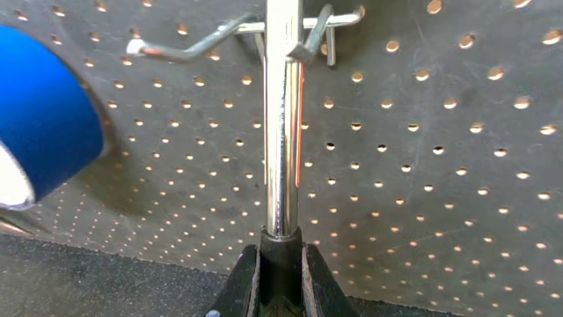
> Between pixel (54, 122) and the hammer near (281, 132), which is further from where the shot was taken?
pixel (54, 122)
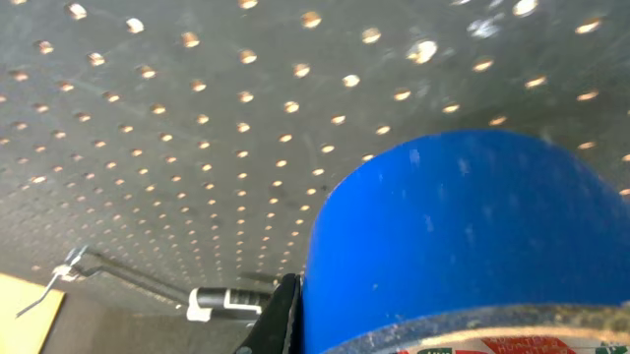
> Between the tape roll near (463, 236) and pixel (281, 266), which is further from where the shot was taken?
pixel (281, 266)
